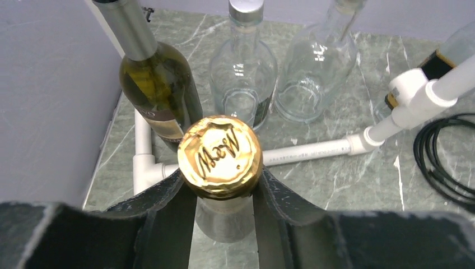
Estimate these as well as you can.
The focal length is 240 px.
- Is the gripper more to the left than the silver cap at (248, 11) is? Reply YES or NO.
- YES
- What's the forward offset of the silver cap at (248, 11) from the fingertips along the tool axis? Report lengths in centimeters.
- 14.3 centimeters
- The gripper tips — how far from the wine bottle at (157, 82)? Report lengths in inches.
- 5.0 inches
